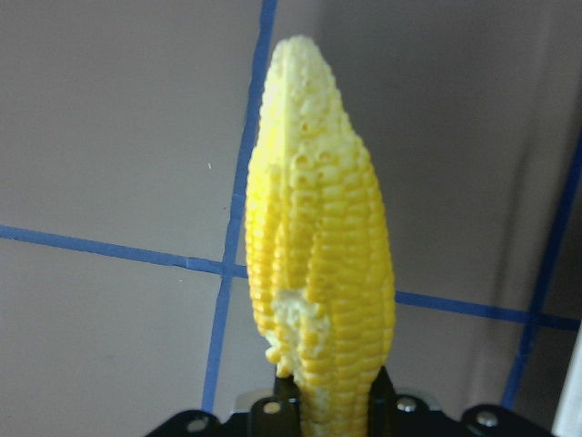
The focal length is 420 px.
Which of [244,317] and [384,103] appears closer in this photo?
[384,103]

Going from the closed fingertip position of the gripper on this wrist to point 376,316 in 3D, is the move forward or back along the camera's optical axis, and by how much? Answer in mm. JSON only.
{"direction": "back", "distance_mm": 40}

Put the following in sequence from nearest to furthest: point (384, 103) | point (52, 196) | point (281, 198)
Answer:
1. point (281, 198)
2. point (384, 103)
3. point (52, 196)

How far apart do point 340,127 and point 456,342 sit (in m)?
0.280

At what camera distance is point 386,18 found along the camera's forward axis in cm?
29.4

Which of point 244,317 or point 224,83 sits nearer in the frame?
point 224,83

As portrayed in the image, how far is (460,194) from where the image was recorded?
12.49 inches

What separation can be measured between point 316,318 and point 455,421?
42mm

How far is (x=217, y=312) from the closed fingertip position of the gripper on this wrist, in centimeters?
19.6

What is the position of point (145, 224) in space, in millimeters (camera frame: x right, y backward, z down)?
(-116, -331, 3)

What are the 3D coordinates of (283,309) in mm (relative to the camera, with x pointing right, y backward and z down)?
(-3, -121, 26)

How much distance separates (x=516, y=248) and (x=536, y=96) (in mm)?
113

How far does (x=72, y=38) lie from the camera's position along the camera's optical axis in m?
0.305

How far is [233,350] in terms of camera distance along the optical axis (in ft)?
1.141

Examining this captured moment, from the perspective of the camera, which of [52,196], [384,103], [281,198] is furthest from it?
[52,196]

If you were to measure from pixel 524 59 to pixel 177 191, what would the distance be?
269 mm

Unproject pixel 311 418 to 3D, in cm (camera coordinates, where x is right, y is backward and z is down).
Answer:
(0.5, -10.9, 5.1)

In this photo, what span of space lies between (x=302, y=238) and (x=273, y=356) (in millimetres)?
40

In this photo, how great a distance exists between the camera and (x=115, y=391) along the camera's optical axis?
1.165 ft

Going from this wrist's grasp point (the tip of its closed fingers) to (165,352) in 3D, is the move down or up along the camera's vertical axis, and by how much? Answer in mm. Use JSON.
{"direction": "down", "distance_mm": 52}

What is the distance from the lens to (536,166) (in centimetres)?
31.1

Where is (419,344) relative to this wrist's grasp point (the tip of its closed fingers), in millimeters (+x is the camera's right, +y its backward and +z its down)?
(89, -180, 43)

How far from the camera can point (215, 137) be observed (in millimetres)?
316

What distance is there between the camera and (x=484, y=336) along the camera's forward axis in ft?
1.103

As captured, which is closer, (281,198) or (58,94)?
(281,198)

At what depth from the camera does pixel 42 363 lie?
35.4 cm

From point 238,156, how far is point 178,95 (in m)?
0.062
